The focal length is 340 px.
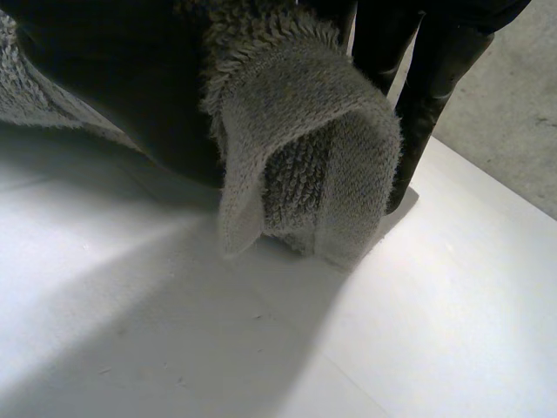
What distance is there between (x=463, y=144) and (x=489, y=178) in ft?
0.239

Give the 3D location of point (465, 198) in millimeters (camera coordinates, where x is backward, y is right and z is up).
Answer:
(-413, 230, 9)

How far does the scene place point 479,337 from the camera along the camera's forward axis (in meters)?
0.215

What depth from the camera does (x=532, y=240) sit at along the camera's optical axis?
40.8cm

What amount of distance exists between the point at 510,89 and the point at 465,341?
483mm

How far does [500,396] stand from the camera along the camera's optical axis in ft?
0.611

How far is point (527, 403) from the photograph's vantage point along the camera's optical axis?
191 millimetres

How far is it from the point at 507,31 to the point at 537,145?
179 mm

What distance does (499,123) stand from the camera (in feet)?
1.798

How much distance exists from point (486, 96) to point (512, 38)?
8.4cm

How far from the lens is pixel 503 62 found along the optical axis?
20.45 inches

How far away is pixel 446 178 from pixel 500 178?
203 mm

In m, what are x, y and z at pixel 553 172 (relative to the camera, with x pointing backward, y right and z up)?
(-0.533, 0.436, 0.052)

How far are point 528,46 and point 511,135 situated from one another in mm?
130

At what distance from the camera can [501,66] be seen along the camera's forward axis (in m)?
0.522

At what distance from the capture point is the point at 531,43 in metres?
0.497

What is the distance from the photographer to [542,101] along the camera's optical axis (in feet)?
1.676

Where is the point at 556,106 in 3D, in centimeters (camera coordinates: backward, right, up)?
(-50.5, 41.8, 14.8)
